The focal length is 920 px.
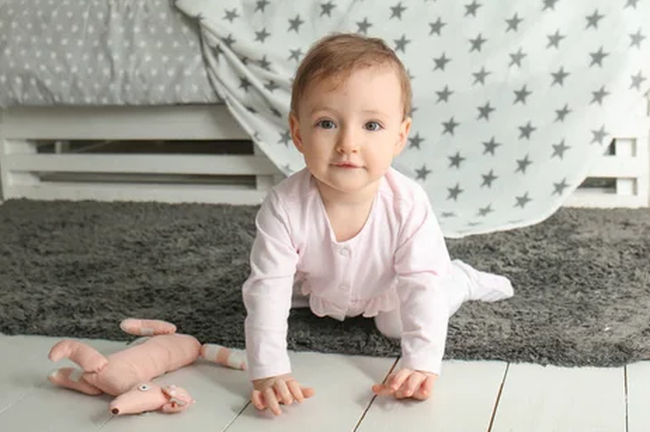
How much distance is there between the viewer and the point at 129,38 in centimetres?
213

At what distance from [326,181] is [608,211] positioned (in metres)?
1.06

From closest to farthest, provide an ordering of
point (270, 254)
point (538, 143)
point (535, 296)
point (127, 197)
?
point (270, 254), point (535, 296), point (538, 143), point (127, 197)

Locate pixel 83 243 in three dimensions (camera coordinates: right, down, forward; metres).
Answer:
(-0.49, 0.06, 1.88)

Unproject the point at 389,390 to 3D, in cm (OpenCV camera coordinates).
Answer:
(8, 21, 110)

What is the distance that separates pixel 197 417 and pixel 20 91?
134cm

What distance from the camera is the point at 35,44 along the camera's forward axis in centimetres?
219

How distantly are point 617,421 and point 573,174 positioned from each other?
0.94 m

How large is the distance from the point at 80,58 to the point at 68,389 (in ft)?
3.77

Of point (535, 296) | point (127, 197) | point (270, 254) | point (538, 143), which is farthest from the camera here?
point (127, 197)

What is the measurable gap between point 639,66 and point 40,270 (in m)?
1.24

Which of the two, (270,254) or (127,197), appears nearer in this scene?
(270,254)

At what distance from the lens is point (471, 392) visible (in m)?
1.13

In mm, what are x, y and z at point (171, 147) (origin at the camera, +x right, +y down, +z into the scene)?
(-485, -216, 2946)

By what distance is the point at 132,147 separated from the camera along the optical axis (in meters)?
2.87

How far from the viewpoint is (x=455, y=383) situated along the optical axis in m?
1.15

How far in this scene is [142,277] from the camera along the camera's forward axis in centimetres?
163

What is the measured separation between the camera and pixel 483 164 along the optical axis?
1.94m

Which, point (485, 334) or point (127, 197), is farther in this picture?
point (127, 197)

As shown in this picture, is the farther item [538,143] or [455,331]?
[538,143]

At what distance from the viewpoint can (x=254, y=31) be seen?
2054 millimetres

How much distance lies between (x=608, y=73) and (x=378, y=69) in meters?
0.95

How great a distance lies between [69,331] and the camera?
1386 mm
